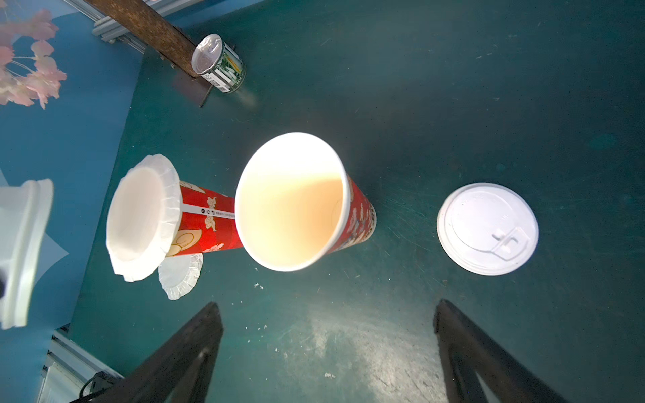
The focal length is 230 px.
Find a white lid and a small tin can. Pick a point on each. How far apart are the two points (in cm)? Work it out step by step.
White lid: pixel (487, 223), depth ≈ 23.7 cm
Small tin can: pixel (218, 64), depth ≈ 40.3 cm
Offset in the image plane ≈ 43.2 cm
Depth offset = 40.3 − 23.7 = 16.6 cm
Distance = √(offset in the image plane² + depth offset²) = √(43.2² + 16.6²) = 46.3 cm
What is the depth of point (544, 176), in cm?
24.0
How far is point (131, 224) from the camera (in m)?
0.21
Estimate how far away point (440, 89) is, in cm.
29.9
